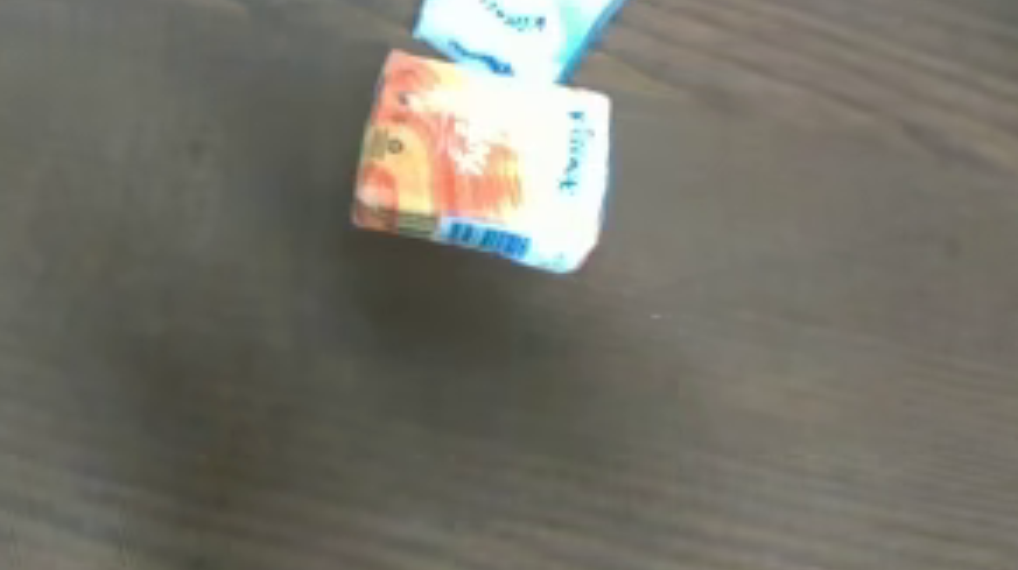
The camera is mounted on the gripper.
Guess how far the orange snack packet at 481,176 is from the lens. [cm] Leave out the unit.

34.3

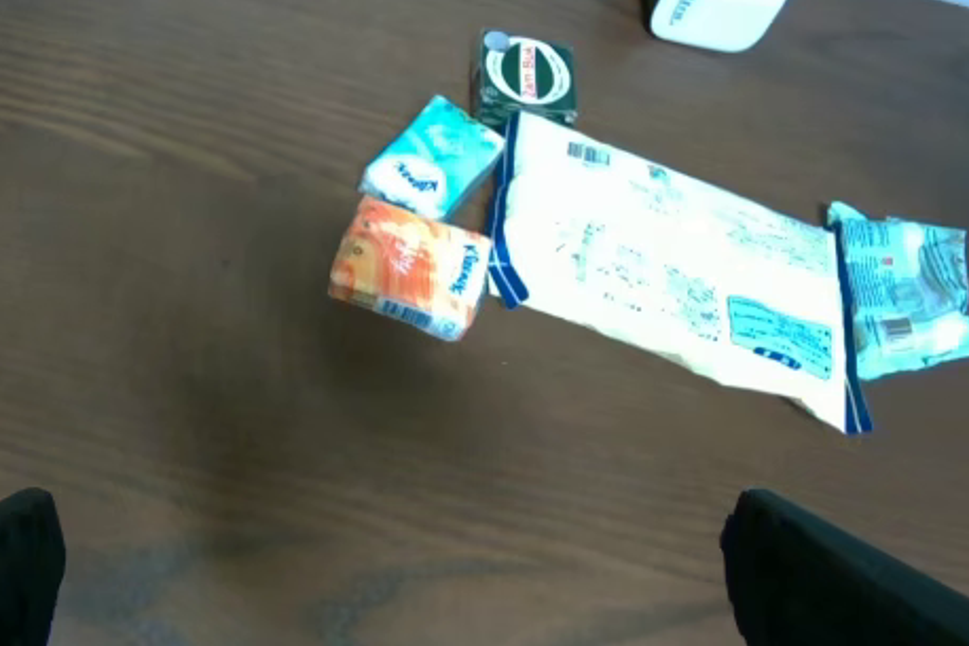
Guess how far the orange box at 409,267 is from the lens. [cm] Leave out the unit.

34.5

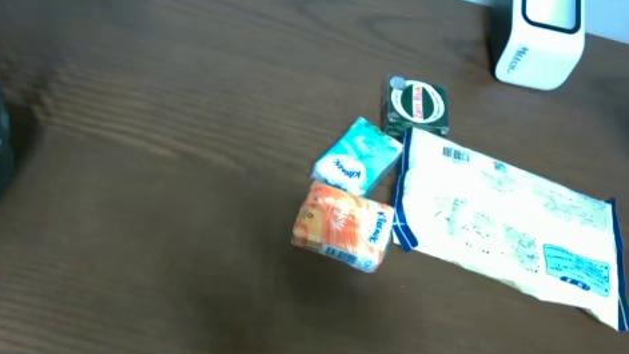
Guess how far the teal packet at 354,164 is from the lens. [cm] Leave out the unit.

37.0

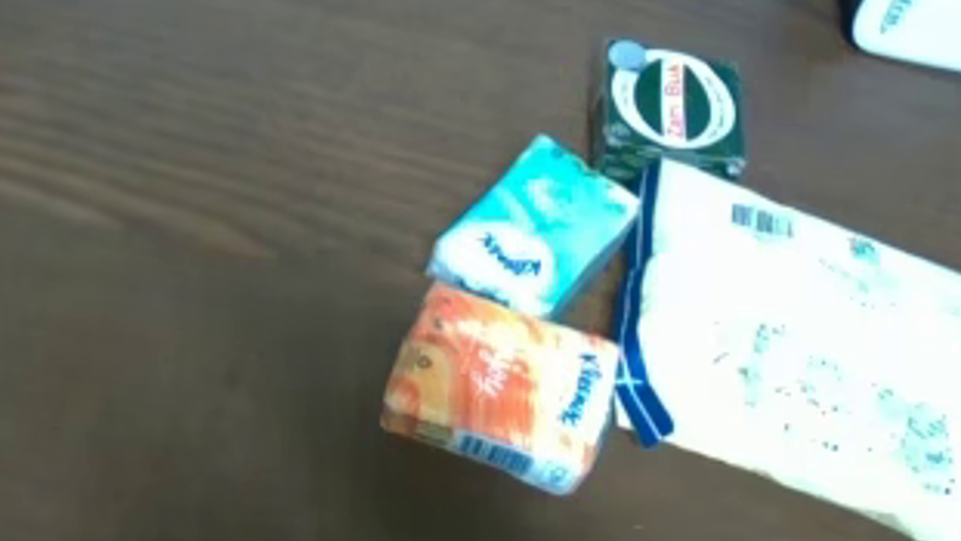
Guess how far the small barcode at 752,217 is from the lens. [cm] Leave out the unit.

38.3

